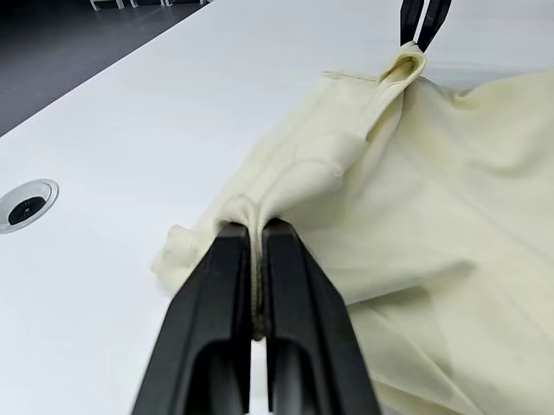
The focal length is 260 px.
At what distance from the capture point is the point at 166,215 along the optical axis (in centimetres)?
22.5

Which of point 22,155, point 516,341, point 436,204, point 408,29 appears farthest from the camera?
point 22,155

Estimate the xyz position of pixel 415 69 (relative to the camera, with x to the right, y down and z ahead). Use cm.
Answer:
(11.7, -12.4, 21.9)

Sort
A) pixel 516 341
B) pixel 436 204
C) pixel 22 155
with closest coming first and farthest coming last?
pixel 516 341, pixel 436 204, pixel 22 155

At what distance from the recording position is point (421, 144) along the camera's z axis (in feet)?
0.657

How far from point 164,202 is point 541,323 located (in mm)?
261

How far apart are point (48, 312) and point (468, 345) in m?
0.251

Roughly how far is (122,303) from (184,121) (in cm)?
22.9

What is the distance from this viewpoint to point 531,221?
0.156 metres

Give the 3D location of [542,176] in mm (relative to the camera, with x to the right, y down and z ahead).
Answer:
(181, -28, 176)

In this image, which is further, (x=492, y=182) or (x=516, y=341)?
(x=492, y=182)

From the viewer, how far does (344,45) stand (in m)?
0.391

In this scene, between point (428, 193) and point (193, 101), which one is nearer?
point (428, 193)

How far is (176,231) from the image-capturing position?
7.46 inches

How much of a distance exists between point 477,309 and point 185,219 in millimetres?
200

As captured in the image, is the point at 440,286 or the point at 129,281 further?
the point at 129,281

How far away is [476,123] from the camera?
214 millimetres

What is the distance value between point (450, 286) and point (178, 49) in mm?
528

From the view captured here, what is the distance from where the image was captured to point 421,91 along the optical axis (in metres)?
0.221

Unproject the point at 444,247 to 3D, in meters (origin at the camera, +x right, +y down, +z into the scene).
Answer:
(0.095, 0.017, 0.147)

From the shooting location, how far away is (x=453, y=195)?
172 mm

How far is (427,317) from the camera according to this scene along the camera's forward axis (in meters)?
0.128

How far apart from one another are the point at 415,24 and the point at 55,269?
1.185ft
